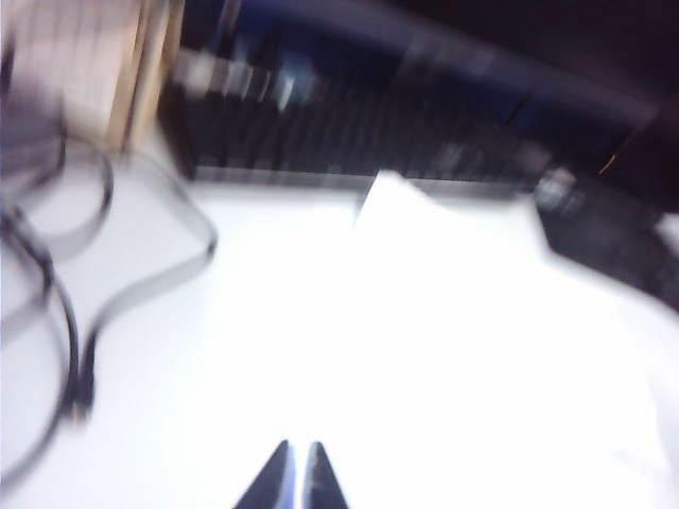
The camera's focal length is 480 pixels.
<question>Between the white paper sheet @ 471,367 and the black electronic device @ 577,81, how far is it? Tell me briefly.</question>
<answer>Roughly 41.5 cm in a straight line.</answer>
